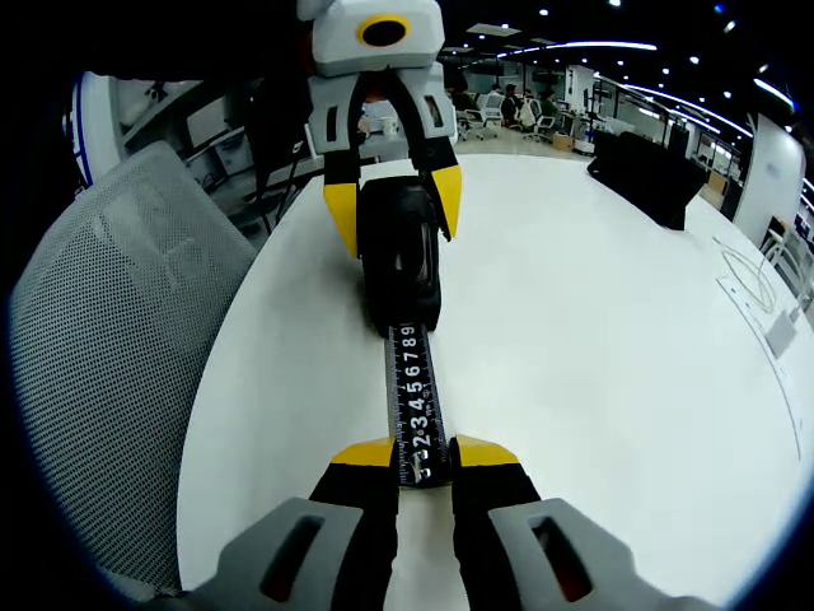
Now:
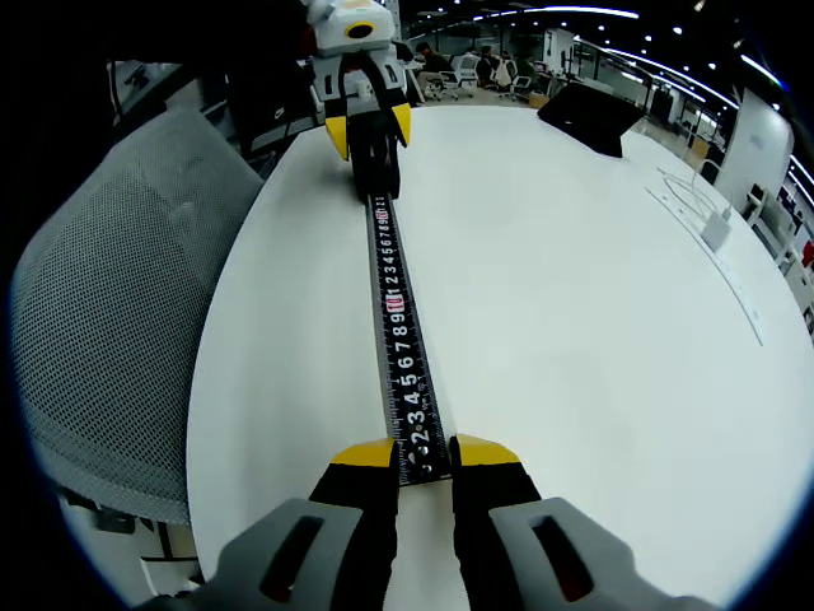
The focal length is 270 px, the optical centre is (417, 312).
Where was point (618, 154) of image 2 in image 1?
[680, 227]
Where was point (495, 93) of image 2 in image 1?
[519, 134]
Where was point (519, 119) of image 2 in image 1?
[569, 176]
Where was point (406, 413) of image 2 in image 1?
moved
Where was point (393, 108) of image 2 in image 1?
[434, 174]
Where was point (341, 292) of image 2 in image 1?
hidden
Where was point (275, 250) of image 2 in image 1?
[255, 397]
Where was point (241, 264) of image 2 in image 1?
[213, 403]
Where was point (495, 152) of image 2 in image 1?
[558, 235]
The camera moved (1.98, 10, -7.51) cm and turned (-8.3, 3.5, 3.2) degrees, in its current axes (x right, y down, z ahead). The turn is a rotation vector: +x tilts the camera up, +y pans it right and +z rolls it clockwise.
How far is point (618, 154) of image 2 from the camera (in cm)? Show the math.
Same point in image 1: (680, 227)
Lens distortion: too large to triangulate
Depth ≈ 33.8 cm
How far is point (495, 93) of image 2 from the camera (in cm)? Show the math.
Same point in image 1: (519, 134)
Lens distortion: too large to triangulate
Depth ≈ 354.8 cm
